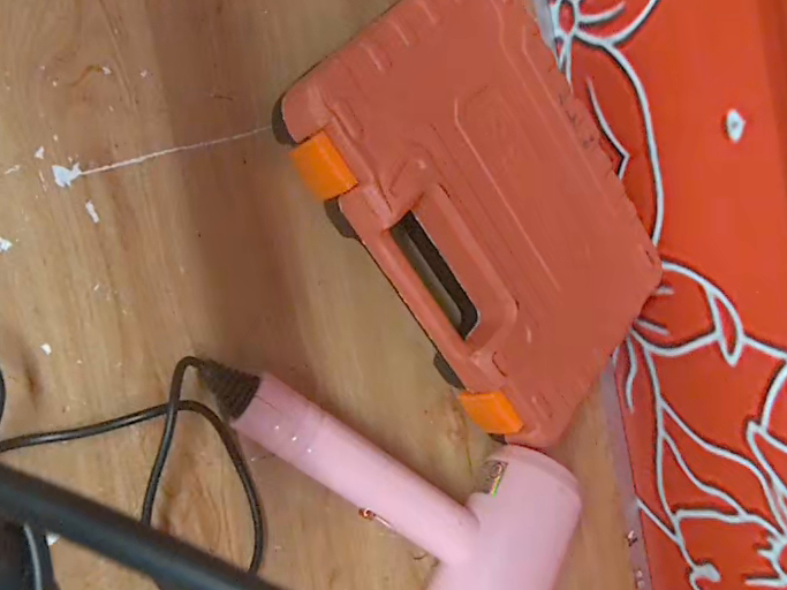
Measure the width of the orange tool case at 453,156 from the image. In inches, please. Just the number. -> 10
